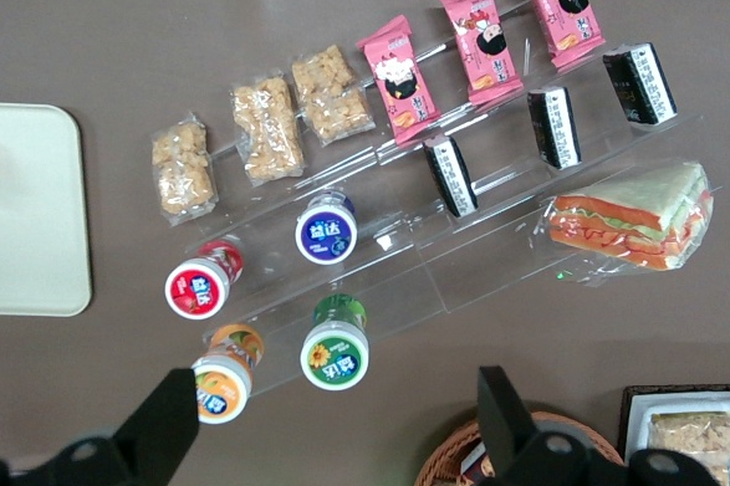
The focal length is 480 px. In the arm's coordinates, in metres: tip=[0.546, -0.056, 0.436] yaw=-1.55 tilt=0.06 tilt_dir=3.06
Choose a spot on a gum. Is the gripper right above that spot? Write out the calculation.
Gum: pixel (336, 346)
Going straight down, the gripper lands at: (368, 183)
Error right in the picture ≈ -0.024 m
Error up in the picture ≈ -0.100 m
Picture right, in the arm's axes = (cos(yaw), sin(yaw)) = (cos(-1.55), sin(-1.55)) = (0.021, -1.000)
Picture up, in the arm's axes = (-sin(yaw), cos(yaw)) = (1.000, 0.021)
Move = error right × picture right + error up × picture up = -0.024 × (0.021, -1.000) + (-0.100) × (1.000, 0.021) = (-0.101, 0.022) m
Target = tip + move = (0.546, -0.056) + (-0.101, 0.022) = (0.445, -0.034) m
Length of the move = √((-0.101)² + 0.022²) = 0.103 m
Lined up (within 0.02 m)? 0.103 ≥ 0.02, so no
